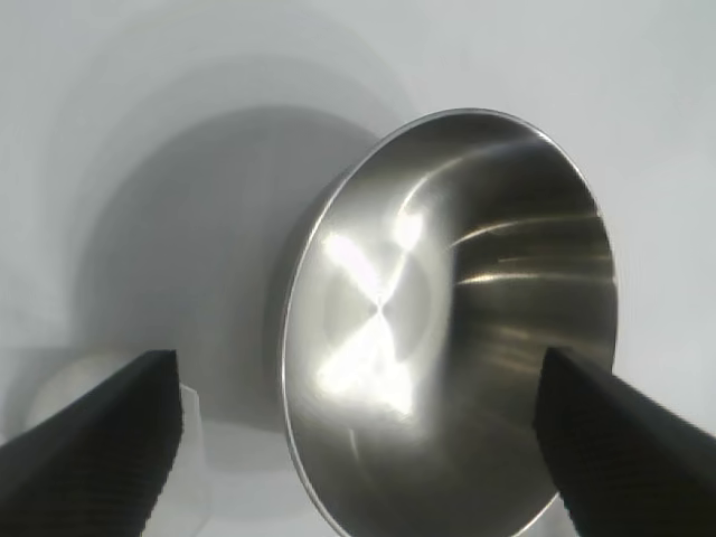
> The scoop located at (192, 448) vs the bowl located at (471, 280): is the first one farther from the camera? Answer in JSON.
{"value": false}
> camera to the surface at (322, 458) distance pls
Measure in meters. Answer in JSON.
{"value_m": 0.303}
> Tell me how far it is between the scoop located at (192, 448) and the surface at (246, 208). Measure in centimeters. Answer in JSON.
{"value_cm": 13.2}
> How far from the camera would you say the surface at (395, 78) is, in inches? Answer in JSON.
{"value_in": 14.6}
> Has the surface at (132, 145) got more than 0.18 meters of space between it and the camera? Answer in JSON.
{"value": true}
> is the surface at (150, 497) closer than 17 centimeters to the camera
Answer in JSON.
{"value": true}
